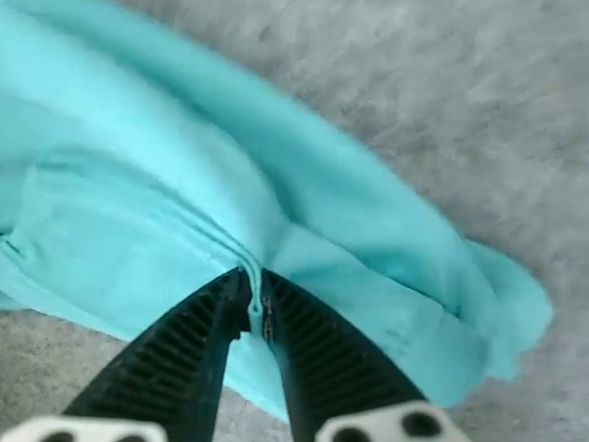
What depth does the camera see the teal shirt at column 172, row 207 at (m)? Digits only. 0.153
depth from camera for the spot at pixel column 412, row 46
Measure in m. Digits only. 0.156
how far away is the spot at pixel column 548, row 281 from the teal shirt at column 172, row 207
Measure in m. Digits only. 0.158
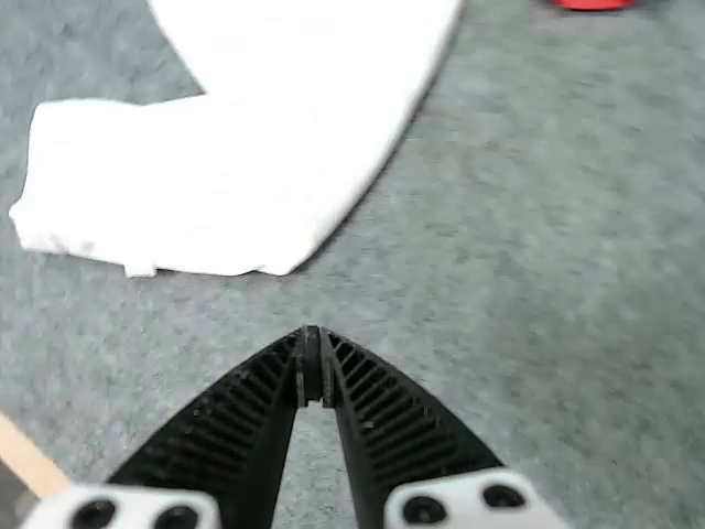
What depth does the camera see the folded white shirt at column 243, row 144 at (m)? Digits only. 0.236
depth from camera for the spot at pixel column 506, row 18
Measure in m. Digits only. 0.227
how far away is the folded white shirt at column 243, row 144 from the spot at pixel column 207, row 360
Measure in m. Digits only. 0.105
